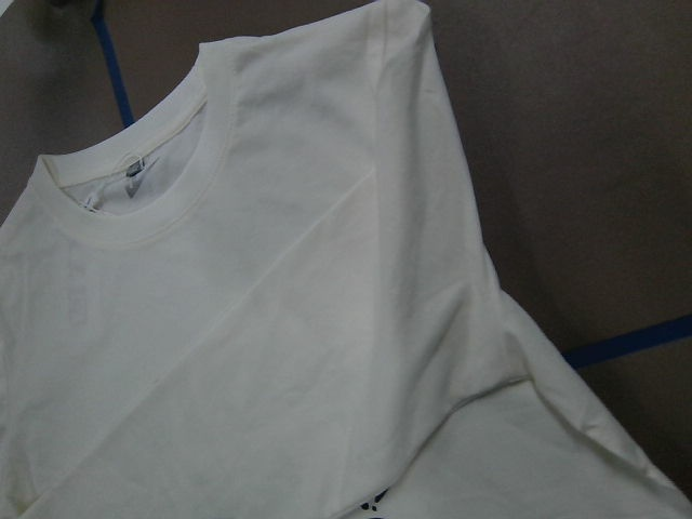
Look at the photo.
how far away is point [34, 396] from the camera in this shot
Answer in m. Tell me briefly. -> Looks like 0.398 m.
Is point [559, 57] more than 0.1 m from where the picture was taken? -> Yep
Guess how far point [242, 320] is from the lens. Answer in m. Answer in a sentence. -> It's about 0.329 m away.
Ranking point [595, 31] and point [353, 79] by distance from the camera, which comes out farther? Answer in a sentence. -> My answer is point [353, 79].
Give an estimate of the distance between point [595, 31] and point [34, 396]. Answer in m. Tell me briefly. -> About 0.463 m.
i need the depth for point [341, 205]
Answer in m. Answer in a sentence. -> Point [341, 205] sits about 0.307 m away.
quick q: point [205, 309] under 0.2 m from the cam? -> Nope
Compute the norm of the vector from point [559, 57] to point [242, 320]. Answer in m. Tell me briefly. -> approx 0.242 m
